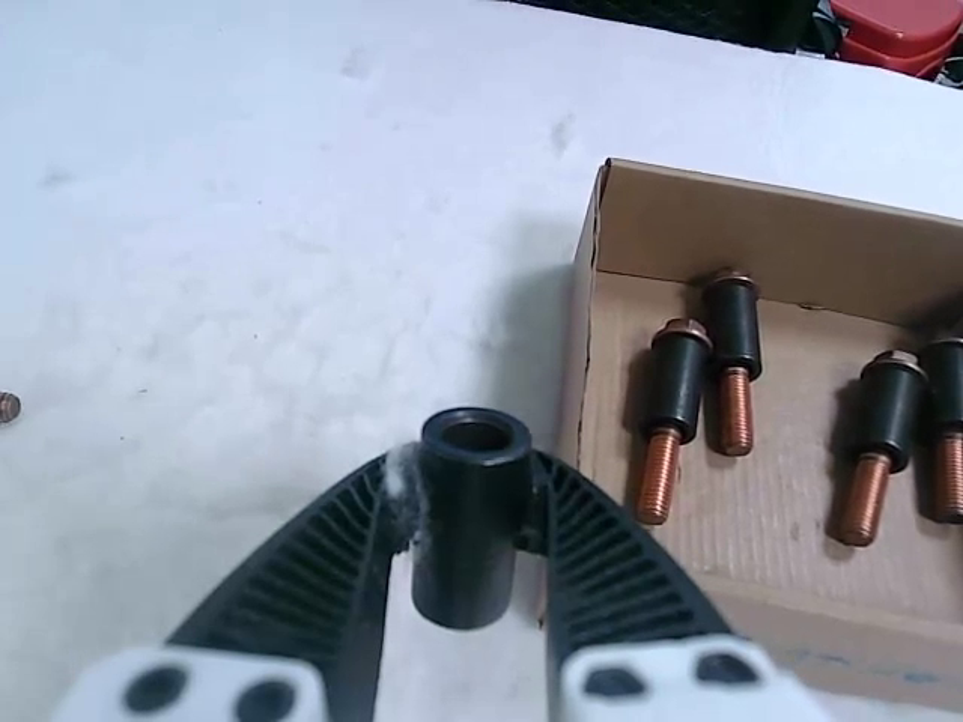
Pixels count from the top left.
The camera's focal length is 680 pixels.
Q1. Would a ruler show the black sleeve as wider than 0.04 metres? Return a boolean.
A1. False

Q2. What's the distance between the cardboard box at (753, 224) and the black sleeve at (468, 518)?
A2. Approximately 0.171 metres

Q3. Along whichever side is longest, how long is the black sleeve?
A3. Approximately 0.042 metres

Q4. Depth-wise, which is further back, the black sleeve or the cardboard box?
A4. The cardboard box

